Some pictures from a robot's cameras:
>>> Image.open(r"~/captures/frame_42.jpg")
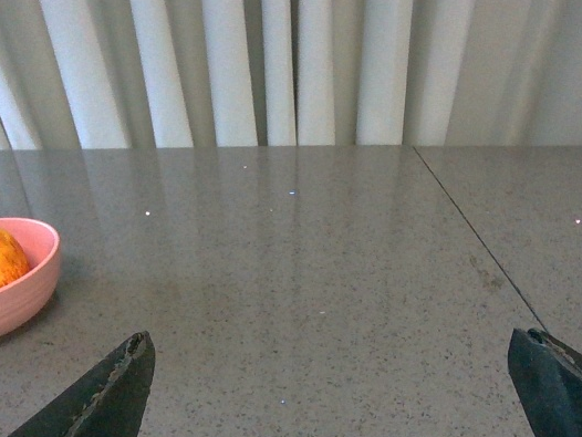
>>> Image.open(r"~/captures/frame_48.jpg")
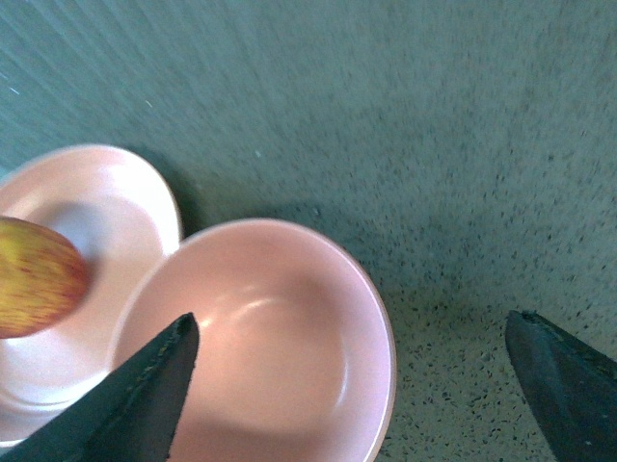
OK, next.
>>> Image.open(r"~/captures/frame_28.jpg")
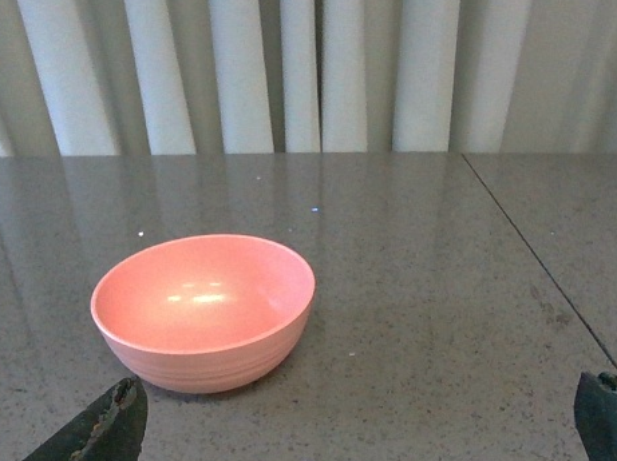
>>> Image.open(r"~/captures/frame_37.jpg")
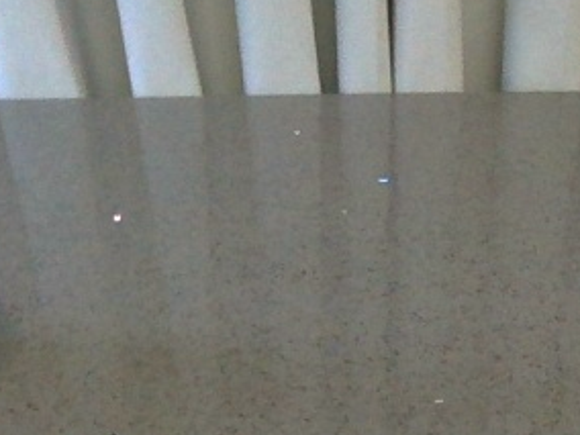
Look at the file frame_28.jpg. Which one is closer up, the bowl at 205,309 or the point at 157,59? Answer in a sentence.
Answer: Weighing the bowl at 205,309 against the point at 157,59 for camera distance, the nearer is the bowl at 205,309.
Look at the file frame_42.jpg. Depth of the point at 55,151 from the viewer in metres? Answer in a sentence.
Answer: The point at 55,151 lies at roughly 0.724 meters from the camera.
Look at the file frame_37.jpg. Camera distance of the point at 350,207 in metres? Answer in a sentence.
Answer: The image puts the point at 350,207 at a depth of 0.535 meters.
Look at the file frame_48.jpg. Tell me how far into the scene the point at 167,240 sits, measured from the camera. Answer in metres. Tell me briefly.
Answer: The point at 167,240 sits 0.259 meters from the camera.
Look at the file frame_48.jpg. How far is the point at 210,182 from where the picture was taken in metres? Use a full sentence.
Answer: The distance between the camera and the point at 210,182 comes out to 0.288 meters.
